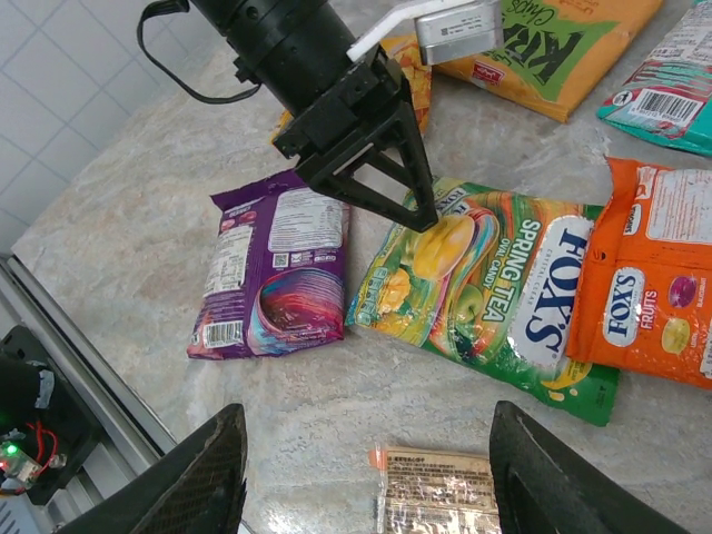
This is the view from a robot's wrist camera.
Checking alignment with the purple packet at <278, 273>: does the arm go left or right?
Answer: left
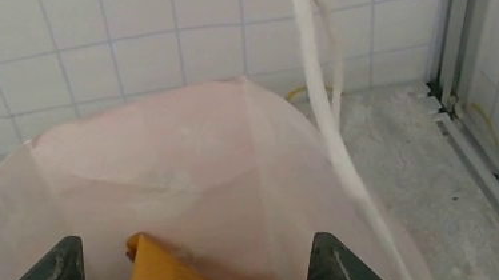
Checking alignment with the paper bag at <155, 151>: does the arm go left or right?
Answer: left
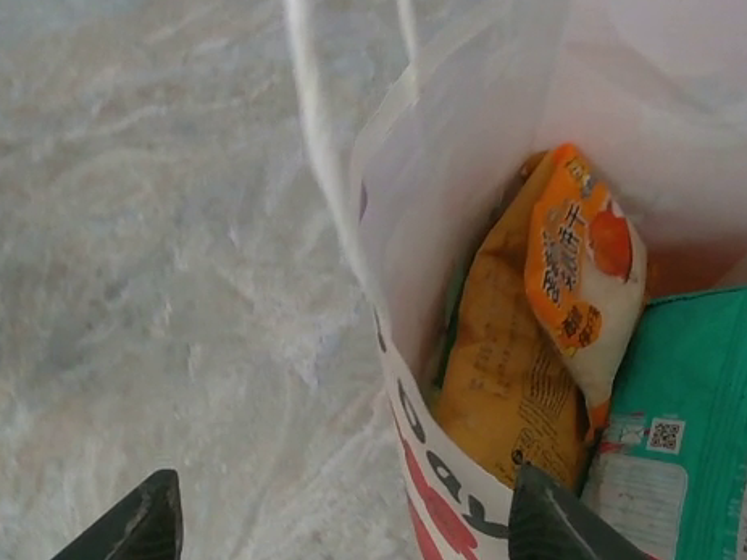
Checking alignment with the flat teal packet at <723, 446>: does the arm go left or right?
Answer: right
